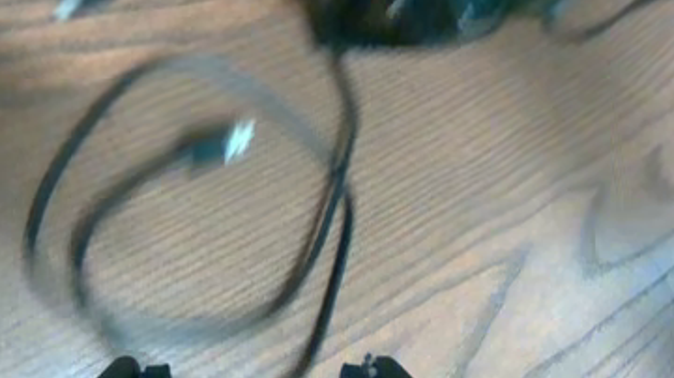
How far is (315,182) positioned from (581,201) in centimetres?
19.1

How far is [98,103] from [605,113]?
34.0 centimetres

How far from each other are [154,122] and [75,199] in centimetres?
5.1

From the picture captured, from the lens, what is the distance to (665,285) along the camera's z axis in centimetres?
43.2

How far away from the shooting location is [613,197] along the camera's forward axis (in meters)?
0.42

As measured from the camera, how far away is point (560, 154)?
40.9cm

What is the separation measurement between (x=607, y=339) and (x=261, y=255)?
232 millimetres

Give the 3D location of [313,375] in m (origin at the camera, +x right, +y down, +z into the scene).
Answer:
(-0.012, 0.087, 0.288)

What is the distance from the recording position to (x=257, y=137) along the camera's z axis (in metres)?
0.30

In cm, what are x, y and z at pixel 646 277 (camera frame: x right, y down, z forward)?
(19.8, 5.7, 42.4)

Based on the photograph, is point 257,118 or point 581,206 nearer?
point 257,118

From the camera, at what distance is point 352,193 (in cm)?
32.1

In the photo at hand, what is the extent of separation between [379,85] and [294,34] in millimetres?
56

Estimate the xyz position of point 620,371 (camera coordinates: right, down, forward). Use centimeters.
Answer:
(16.9, 11.0, 39.3)

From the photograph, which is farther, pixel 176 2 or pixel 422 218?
pixel 422 218

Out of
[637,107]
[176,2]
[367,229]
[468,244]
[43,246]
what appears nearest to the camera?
[43,246]

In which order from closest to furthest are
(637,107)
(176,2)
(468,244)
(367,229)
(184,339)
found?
(184,339)
(176,2)
(367,229)
(468,244)
(637,107)

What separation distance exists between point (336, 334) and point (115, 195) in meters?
0.12

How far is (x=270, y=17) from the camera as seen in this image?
12.54 inches

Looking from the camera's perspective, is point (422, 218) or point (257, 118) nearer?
point (257, 118)

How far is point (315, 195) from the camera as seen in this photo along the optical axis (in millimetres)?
310

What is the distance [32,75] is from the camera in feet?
0.82

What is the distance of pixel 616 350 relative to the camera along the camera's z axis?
39.4cm
